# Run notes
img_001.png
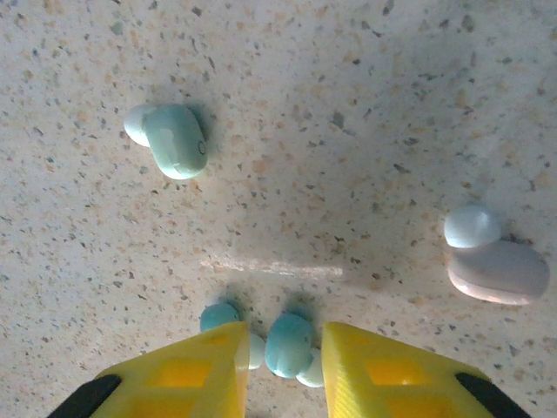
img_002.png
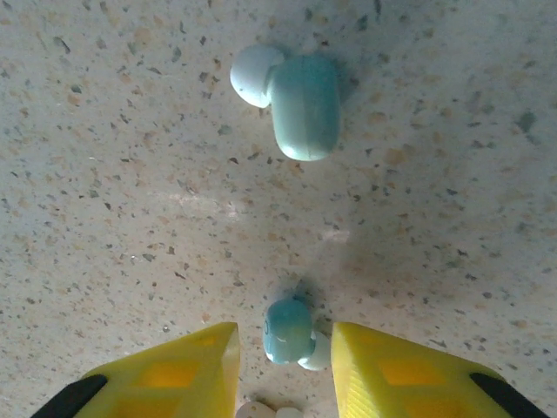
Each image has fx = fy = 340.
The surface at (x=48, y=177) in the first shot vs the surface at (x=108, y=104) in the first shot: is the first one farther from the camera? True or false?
True
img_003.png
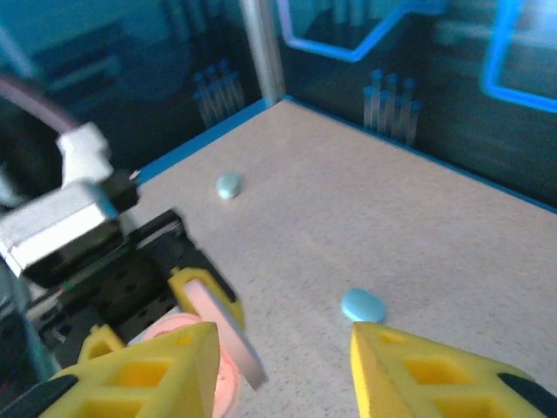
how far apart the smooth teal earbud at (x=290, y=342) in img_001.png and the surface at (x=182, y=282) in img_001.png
Straight line: 46 mm.
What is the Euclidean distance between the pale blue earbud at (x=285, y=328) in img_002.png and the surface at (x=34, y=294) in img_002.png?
I'd say 110 mm.
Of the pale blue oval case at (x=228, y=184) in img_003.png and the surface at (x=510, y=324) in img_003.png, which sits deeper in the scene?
I'd go with the pale blue oval case at (x=228, y=184) in img_003.png.
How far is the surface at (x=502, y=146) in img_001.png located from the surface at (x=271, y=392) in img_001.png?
Best guess: 117 mm.
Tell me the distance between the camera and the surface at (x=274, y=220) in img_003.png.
Looks like 621 mm.
